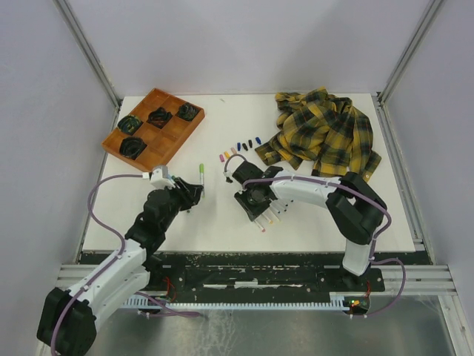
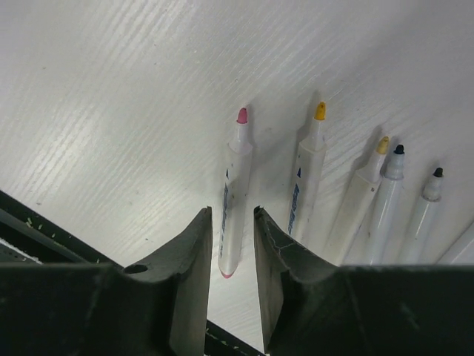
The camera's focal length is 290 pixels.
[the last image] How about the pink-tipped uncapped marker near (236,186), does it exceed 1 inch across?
no

